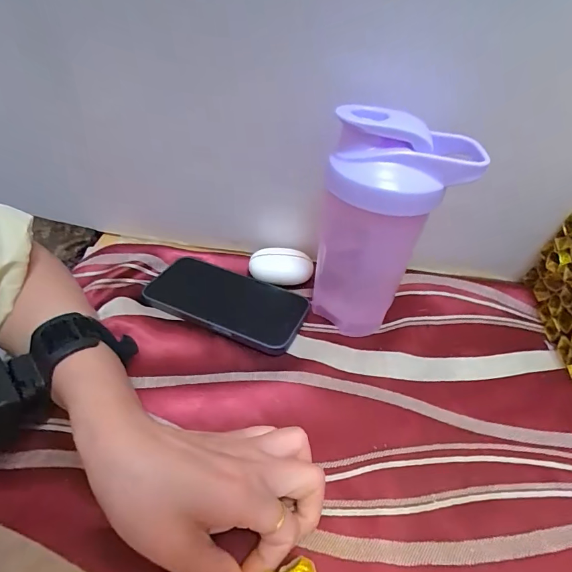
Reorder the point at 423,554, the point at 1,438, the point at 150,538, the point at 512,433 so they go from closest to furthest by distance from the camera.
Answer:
the point at 150,538 → the point at 423,554 → the point at 1,438 → the point at 512,433

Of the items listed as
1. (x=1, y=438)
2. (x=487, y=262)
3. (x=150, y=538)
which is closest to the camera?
(x=150, y=538)

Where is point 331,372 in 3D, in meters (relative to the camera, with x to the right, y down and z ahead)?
(0.037, 0.070, 0.310)

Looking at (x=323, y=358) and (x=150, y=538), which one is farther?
(x=323, y=358)

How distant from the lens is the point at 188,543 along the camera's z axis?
186 mm

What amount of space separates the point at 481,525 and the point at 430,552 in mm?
41

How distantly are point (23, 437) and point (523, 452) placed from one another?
345 mm

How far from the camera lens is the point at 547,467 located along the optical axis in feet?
0.883

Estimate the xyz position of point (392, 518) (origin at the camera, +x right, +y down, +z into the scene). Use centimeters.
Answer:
(6.5, 14.3, 23.5)

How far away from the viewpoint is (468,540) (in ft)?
0.756

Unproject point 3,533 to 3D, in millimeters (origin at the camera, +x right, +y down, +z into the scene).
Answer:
(-156, 137, 211)

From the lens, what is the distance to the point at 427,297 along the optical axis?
1.256 feet

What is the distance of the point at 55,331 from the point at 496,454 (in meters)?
0.317

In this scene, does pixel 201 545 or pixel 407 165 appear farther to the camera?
pixel 407 165

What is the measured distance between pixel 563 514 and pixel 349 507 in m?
0.140

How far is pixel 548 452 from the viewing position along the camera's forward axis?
27.6 centimetres

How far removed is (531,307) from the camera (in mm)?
391

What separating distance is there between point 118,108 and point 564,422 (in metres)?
0.419

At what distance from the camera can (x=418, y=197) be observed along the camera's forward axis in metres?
0.248

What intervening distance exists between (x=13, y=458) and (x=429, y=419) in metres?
0.284

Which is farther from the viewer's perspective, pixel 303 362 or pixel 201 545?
pixel 303 362

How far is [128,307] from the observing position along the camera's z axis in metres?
0.334

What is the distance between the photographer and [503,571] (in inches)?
8.63
